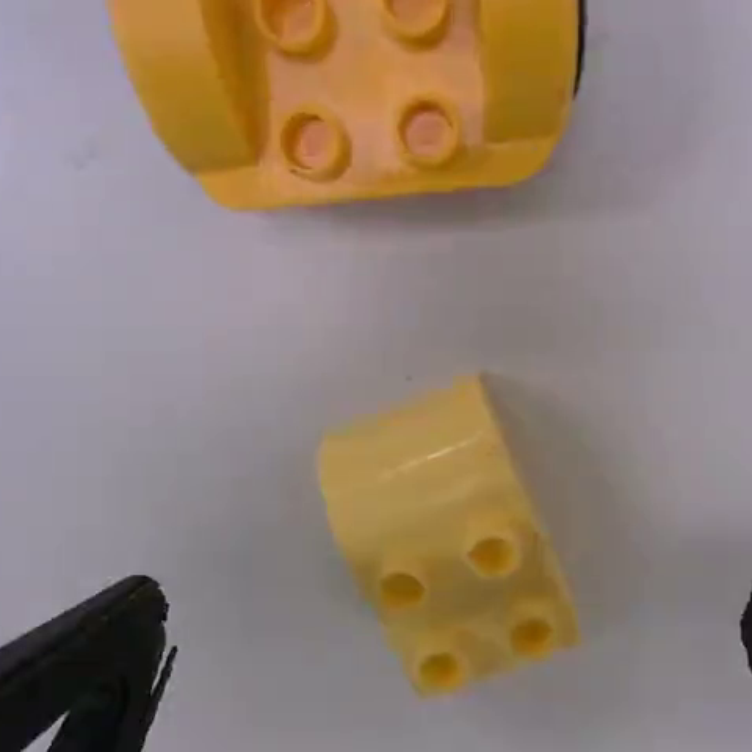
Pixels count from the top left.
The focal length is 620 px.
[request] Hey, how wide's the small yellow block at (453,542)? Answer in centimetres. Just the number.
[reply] 3.0
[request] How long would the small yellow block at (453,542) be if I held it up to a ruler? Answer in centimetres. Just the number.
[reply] 4.8
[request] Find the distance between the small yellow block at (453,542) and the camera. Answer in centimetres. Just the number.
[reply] 9.7
